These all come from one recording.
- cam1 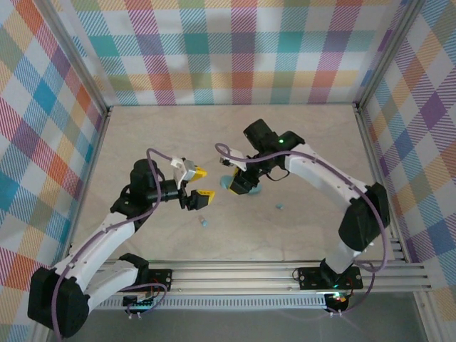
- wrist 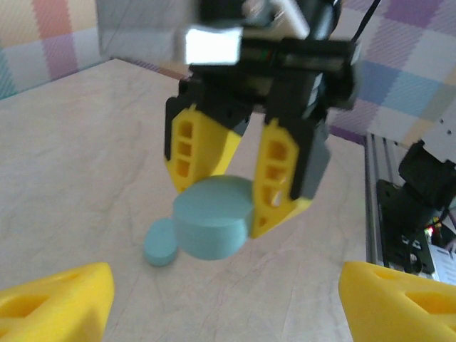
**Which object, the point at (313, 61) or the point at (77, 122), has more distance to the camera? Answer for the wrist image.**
The point at (77, 122)

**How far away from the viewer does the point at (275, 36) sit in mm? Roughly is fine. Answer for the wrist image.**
134 millimetres

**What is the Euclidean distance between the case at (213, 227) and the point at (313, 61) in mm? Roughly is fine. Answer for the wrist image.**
88 millimetres

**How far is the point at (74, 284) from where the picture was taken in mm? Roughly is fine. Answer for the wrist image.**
71 millimetres

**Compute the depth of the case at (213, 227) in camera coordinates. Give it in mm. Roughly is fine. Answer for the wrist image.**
128 millimetres

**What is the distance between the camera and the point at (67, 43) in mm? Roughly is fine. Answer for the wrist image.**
659 millimetres

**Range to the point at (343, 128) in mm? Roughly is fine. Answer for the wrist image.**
742 millimetres

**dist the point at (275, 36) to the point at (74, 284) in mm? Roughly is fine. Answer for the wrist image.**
130 millimetres

